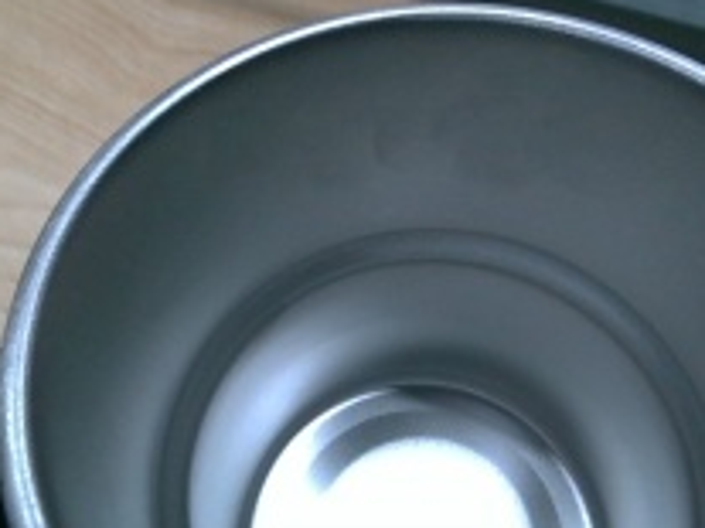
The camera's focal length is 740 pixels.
shallower of point <526, 120> and the metal cup located at <485, 345>: point <526, 120>
point <301, 243> range from camera: 87 millimetres
distance from the metal cup located at <485, 345> to point <301, 243>: 31 millimetres
point <369, 321> range from camera: 100 millimetres
distance camera to point <475, 11>: 69 millimetres
distance point <526, 120> to point <699, 464>: 43 millimetres
